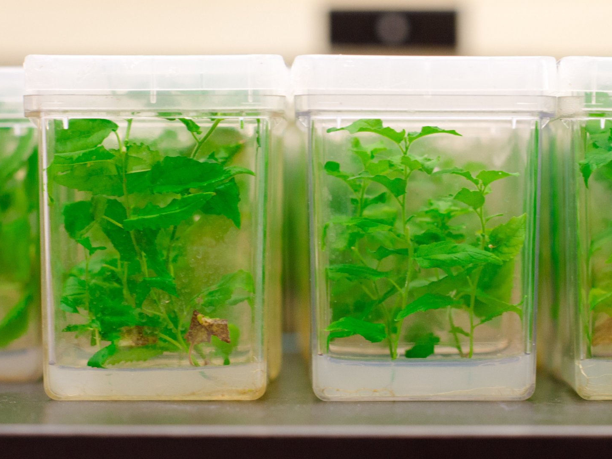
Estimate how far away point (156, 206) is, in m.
0.523
